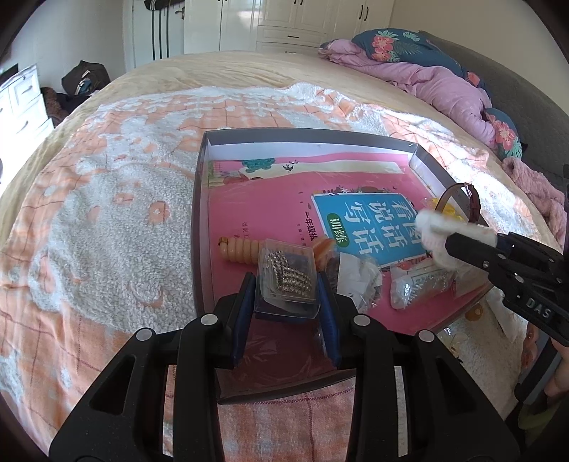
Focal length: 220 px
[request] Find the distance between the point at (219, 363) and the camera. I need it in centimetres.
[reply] 6.4 cm or so.
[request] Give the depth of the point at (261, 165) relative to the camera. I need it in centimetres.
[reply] Its depth is about 23.2 cm.
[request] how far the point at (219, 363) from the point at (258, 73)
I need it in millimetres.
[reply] Somewhere around 736 mm.
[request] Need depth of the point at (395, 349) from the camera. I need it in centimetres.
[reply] Looks like 6.3 cm.
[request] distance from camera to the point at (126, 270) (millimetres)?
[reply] I'd estimate 134 mm.
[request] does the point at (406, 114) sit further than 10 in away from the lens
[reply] Yes
